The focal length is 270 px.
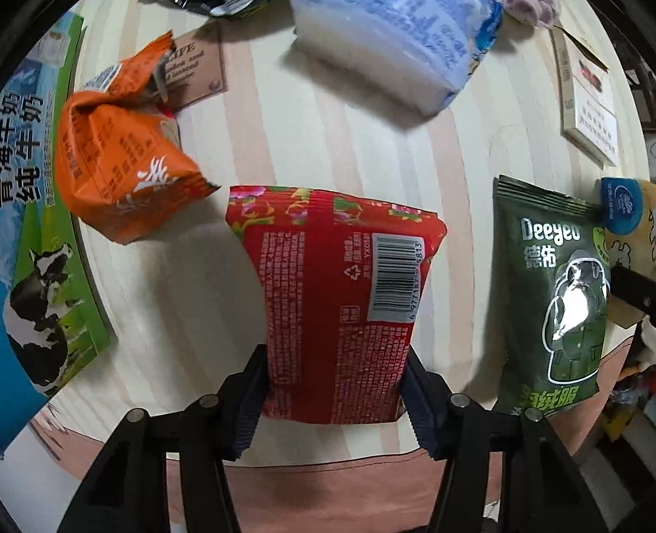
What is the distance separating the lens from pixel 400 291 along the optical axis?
0.083 m

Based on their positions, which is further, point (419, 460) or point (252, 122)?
point (419, 460)

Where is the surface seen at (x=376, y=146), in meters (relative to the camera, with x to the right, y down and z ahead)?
(0.020, -0.049, 0.099)

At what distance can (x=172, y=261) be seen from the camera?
0.110 meters

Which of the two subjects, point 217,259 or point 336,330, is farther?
point 217,259

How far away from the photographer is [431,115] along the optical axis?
0.095 metres

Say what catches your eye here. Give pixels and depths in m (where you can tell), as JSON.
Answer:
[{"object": "printed carton", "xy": [25, 228]}, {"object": "glossy green pouch", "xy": [554, 288]}, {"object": "red packet", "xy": [339, 297], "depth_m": 0.083}, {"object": "pale wooden table", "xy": [331, 129], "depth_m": 0.097}, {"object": "plump blue-and-white plastic pack", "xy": [399, 43]}]

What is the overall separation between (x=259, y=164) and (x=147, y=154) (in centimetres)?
4.8

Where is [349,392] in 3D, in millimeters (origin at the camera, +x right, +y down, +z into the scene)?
(8, 49, 93)

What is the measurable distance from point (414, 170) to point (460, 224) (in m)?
0.032

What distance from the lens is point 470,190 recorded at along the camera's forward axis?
10.3 centimetres

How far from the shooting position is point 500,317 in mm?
120

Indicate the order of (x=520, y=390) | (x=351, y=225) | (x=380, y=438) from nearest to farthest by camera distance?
(x=351, y=225) → (x=520, y=390) → (x=380, y=438)

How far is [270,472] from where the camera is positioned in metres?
0.151

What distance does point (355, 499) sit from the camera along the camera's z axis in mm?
164

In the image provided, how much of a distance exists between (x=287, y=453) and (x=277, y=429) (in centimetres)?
2.7

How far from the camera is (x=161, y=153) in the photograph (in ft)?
0.213

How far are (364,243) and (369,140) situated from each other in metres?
0.048
